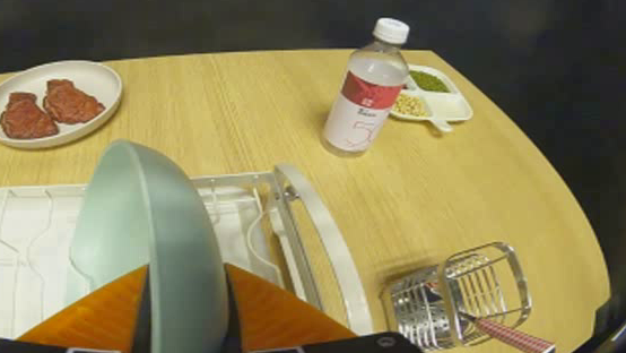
Along the camera's viewing axis, the wooden table at column 234, row 105 is 439 millimeters out.
The camera depth at the small divided dish at column 437, row 103 is 506 millimeters.
The range from the camera to the spot at pixel column 358, row 235 is 358 millimeters.
Along the camera's viewing axis, the spot at pixel column 277, row 58 is 525 millimeters out.
From the look of it, the spot at pixel column 298, row 143 is 419 millimeters from the camera.
The estimated depth of the spot at pixel column 141, row 56 from the camera is 509 millimeters.
